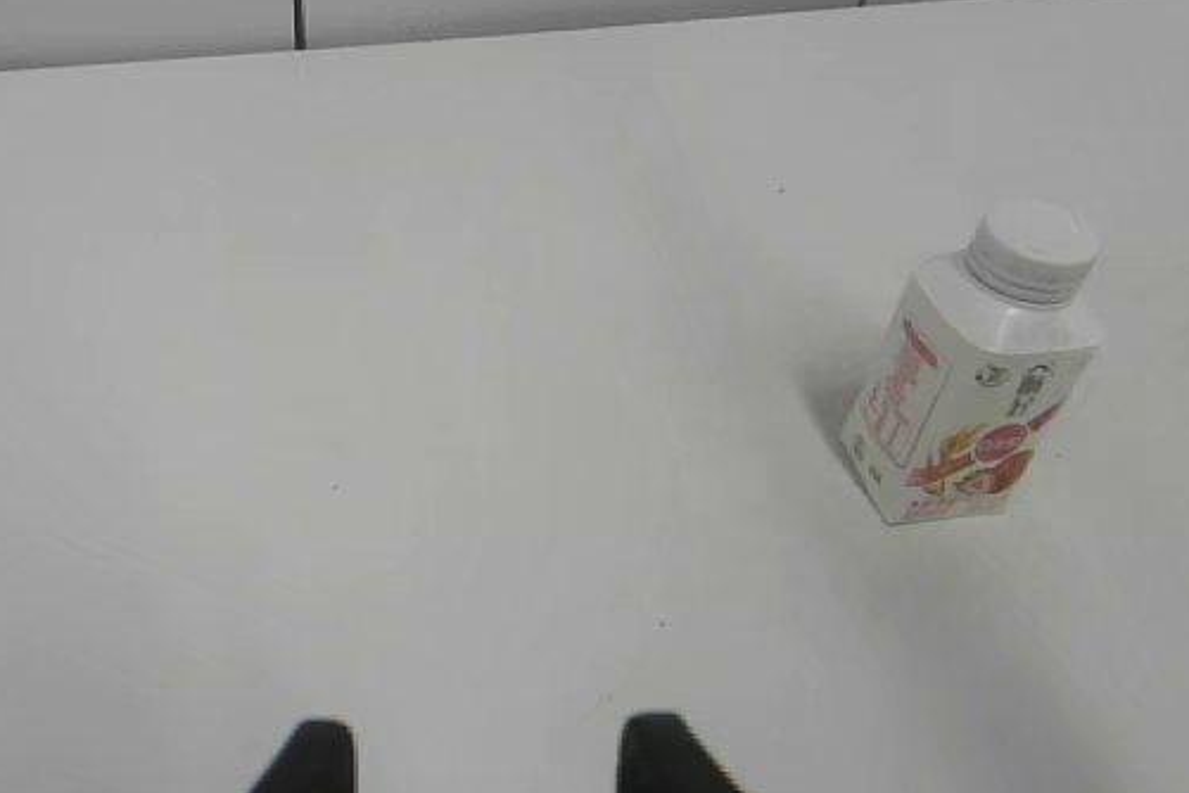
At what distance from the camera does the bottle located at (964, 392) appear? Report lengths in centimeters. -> Seen from the camera, the bottle located at (964, 392) lies at a depth of 34.1 centimeters.
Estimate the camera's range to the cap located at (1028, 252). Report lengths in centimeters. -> The range from the camera to the cap located at (1028, 252) is 32.1 centimeters.
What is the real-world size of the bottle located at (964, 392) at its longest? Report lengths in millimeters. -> Measured end to end, the bottle located at (964, 392) is approximately 109 millimeters.
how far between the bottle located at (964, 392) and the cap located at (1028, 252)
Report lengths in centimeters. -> In the real scene, the bottle located at (964, 392) and the cap located at (1028, 252) are separated by 4.3 centimeters, point to point.
